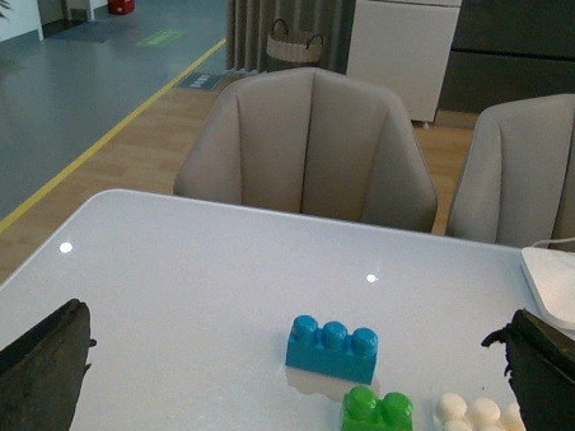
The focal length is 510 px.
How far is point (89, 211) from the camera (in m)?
0.862
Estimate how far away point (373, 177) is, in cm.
91.6
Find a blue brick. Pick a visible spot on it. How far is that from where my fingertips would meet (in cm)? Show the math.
Where the fingertips would meet: at (292, 321), depth ≈ 10.2 cm
Blue brick: at (330, 351), depth ≈ 53.7 cm
Forward = object depth - fingertip depth = 53.7 - 10.2 = 43.5 cm
Right of the fingertips ≈ 7.8 cm
Down from the fingertips ≈ 12.3 cm
Total distance = √(forward² + right² + down²) = √(43.5² + 7.8² + 12.3²) = 45.9 cm
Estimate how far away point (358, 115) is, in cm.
88.6
